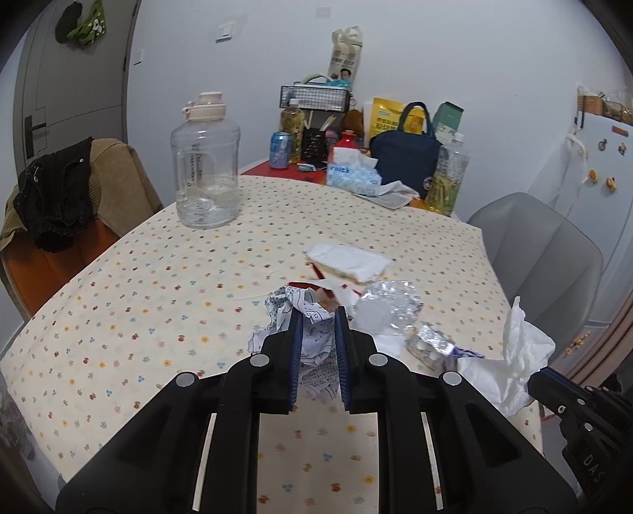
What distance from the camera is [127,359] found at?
0.170m

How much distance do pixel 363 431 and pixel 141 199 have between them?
613 millimetres

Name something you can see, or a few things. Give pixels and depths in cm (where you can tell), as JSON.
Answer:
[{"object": "folded white tissue", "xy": [348, 259], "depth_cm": 32.4}, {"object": "crushed clear bottle", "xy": [390, 308]}, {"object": "foil blister strip", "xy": [431, 344], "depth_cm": 21.0}, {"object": "tissue box", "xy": [352, 174], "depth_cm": 58.6}, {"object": "crumpled printed paper", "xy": [313, 340], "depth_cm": 12.1}, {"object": "large clear water jug", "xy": [206, 174]}]

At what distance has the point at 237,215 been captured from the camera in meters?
0.437

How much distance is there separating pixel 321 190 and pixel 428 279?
341 millimetres

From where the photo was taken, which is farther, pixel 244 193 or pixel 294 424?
pixel 244 193

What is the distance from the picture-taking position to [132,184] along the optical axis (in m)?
0.441

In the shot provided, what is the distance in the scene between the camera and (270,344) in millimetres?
93

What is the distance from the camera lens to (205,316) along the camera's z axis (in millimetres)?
240

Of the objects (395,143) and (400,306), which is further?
(395,143)

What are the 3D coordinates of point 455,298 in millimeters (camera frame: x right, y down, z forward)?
(207, 67, 316)

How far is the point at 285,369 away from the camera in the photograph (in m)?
0.075

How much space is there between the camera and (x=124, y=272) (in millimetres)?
266

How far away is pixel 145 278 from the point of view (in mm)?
268

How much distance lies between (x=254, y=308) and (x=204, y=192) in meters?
0.219

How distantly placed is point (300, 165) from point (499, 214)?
2.163 ft

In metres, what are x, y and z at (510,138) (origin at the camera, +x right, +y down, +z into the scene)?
(0.866, -0.511, 0.735)

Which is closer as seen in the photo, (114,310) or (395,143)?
(114,310)
